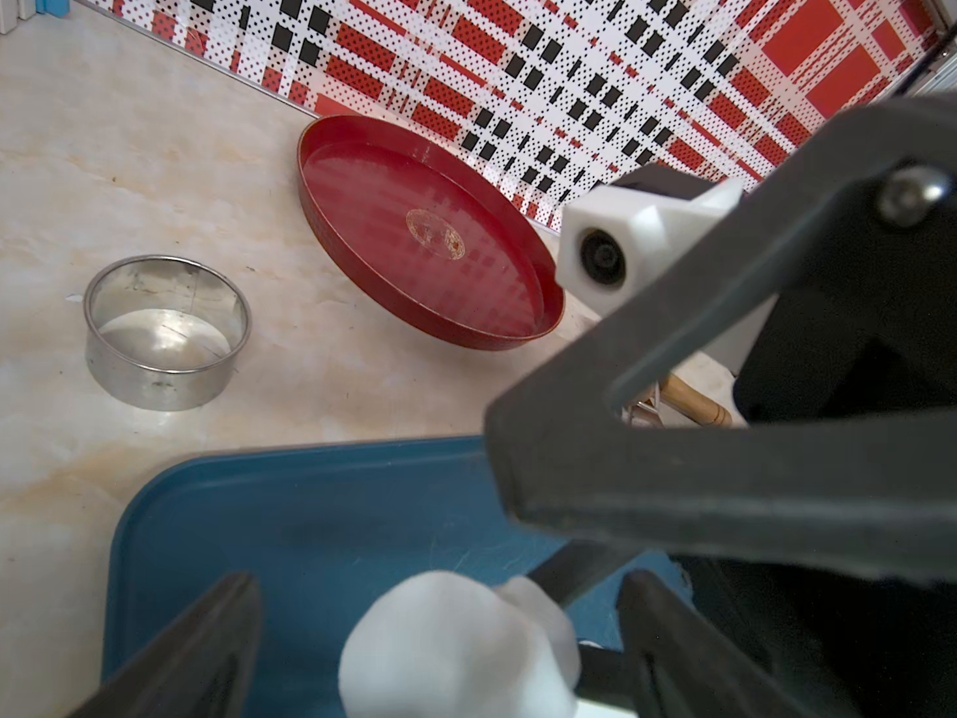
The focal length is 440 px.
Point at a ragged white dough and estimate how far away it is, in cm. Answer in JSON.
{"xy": [460, 656], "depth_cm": 9.1}
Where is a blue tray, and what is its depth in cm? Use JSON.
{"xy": [334, 520], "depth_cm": 22.1}
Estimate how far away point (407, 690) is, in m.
0.09
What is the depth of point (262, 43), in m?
0.48
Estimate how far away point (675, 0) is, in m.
0.51
